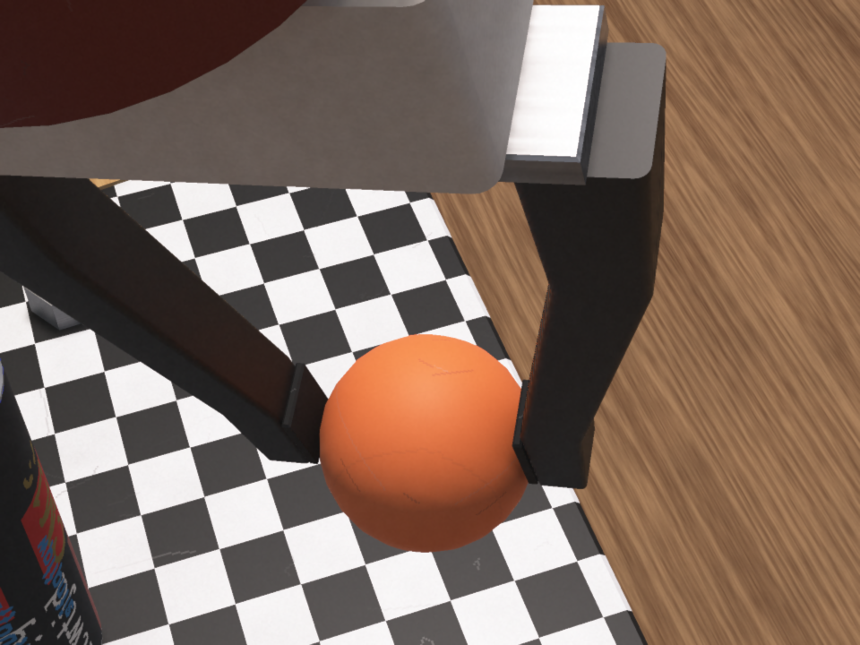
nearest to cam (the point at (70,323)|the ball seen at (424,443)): The ball seen at (424,443).
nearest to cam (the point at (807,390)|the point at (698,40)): The point at (807,390).
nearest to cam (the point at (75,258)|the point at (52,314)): The point at (75,258).
